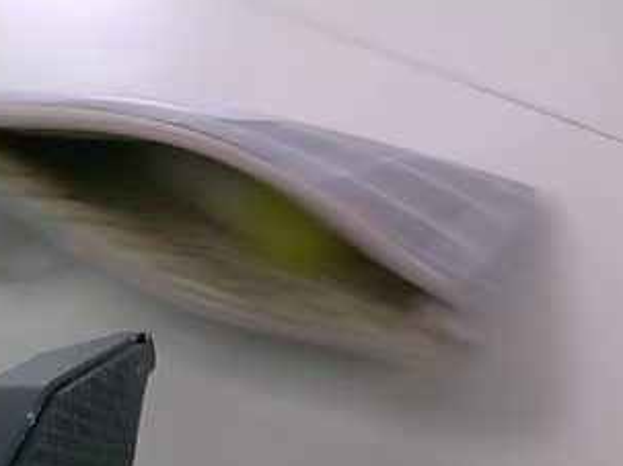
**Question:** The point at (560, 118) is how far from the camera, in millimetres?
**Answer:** That's 346 millimetres.

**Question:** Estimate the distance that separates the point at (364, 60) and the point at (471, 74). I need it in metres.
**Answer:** It's about 0.054 metres.

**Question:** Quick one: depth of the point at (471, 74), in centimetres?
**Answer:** Depth: 38.7 centimetres.

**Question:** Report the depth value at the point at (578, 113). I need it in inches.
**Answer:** The depth is 13.6 inches.

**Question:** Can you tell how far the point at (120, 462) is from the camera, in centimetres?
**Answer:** Estimated at 9.1 centimetres.

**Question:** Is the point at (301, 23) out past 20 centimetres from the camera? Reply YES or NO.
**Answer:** YES.

